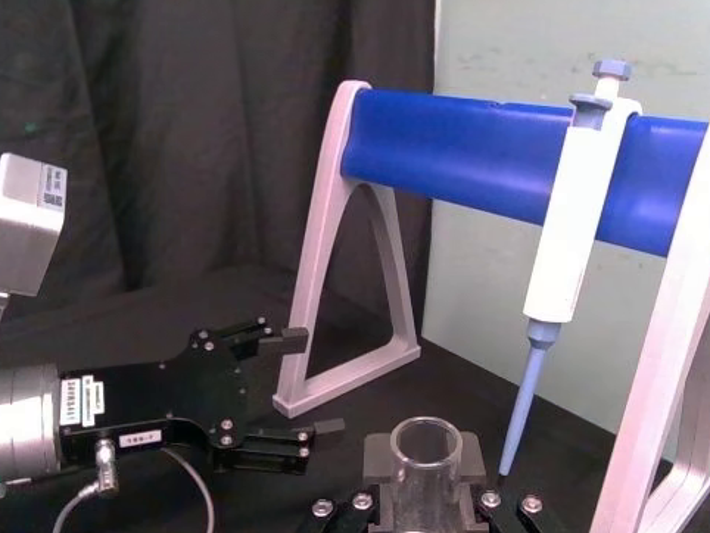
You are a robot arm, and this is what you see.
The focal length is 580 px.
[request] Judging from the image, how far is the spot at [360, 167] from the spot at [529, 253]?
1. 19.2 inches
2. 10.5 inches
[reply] 1.
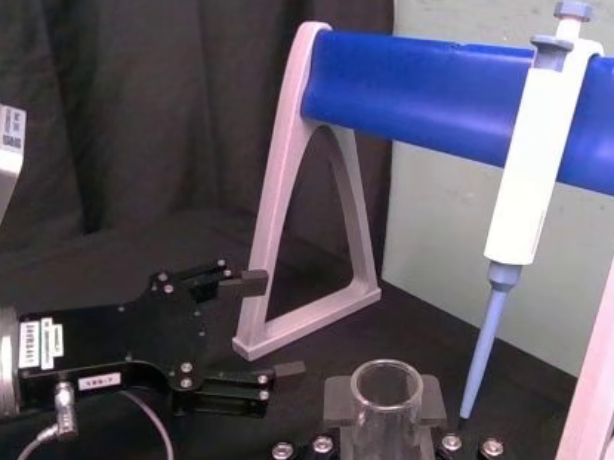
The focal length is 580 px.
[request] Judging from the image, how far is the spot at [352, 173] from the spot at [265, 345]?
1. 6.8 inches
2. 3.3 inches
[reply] 1.
